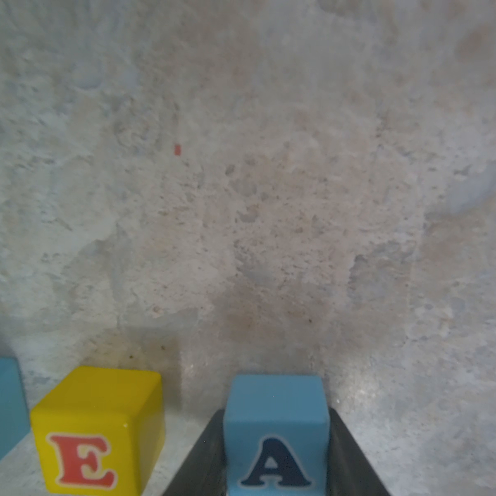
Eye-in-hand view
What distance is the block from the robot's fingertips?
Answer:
2.4 centimeters
